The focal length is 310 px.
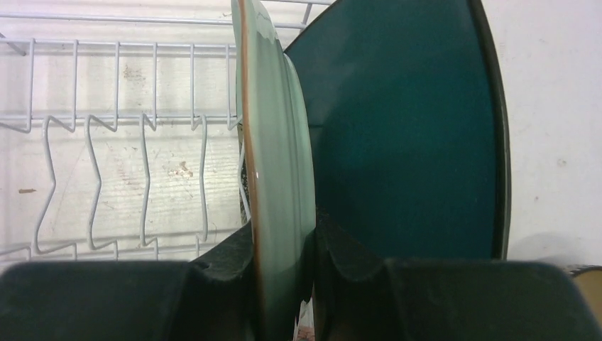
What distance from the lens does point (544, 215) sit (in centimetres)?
33.1

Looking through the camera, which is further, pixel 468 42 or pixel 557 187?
pixel 557 187

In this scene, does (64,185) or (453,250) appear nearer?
(453,250)

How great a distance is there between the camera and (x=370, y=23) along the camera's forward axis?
0.148 m

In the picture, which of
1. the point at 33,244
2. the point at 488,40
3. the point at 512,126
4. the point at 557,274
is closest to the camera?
the point at 557,274

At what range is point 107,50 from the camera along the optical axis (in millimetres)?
271

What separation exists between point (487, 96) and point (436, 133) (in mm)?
22

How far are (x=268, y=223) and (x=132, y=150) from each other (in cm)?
23.0

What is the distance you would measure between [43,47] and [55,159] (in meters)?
0.098

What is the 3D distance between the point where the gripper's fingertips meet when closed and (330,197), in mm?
41

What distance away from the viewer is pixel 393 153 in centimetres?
13.9

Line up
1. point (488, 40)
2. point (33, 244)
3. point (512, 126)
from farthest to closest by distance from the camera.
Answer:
point (512, 126) → point (33, 244) → point (488, 40)

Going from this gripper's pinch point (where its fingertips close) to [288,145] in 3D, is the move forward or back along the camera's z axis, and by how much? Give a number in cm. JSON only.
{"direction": "back", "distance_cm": 5.2}

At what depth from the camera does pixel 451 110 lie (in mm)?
115

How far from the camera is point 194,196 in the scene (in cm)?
27.4

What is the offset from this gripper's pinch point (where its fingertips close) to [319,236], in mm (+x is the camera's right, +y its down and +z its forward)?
(10, 3, -51)

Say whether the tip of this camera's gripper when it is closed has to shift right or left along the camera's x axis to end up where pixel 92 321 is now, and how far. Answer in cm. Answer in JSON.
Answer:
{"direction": "left", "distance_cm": 1.7}

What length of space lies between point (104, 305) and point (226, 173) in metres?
0.254

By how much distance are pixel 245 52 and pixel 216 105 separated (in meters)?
0.204

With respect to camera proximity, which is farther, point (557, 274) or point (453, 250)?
point (453, 250)

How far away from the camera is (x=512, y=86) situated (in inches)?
13.22

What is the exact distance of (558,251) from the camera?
33.0 centimetres

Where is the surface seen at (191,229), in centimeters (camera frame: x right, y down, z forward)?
(-9.5, 5.2, 27.2)

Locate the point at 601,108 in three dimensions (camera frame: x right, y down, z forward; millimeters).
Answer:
(351, -72, 353)

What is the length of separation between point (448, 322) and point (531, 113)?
0.400 metres

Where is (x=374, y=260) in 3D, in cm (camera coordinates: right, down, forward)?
(2.0, 2.3, 8.0)

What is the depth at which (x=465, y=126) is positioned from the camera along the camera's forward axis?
0.110m
